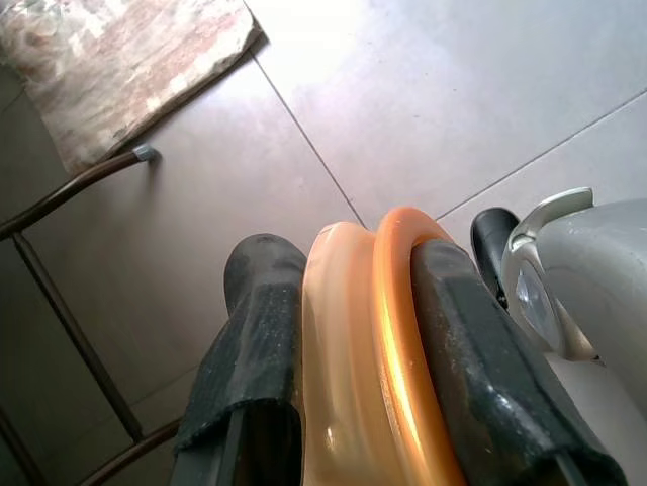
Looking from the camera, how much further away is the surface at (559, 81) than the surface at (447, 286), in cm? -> That's about 47.0 cm.
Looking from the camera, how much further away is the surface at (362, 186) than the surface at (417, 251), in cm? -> That's about 52.3 cm.
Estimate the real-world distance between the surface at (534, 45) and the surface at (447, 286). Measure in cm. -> Just about 60.0 cm.
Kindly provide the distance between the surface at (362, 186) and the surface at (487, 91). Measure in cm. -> ~21.6 cm
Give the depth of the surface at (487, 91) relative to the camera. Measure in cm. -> The depth is 55.8 cm.
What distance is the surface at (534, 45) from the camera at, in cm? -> Estimated at 54.0 cm.
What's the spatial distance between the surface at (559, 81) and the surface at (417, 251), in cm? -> Straight line: 58.2 cm.
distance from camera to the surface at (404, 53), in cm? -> It's about 57.3 cm away.
